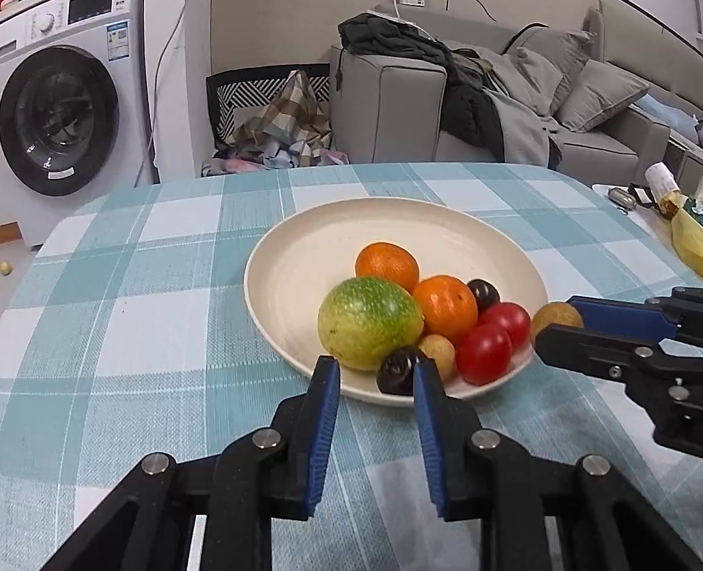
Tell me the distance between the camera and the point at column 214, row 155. 160.5 centimeters
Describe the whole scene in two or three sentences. A round, cream-coloured dish of mixed fruit sits on a table with a checked cloth, with black robot gripper jaws reaching in from the bottom and the right. Behind the table are a grey sofa with clothes and cushions on it and a front-loading washing machine.
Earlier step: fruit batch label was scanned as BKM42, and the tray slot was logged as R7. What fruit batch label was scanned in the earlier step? The fruit batch label was BKM42.
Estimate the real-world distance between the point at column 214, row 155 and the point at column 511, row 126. 131.5 centimeters
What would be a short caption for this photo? Robot grippers and a dish of fruit
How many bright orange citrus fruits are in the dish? There are two bright orange citrus fruits in the dish.
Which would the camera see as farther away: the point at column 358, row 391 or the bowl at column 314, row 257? The bowl at column 314, row 257
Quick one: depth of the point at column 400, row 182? 46.8 centimeters
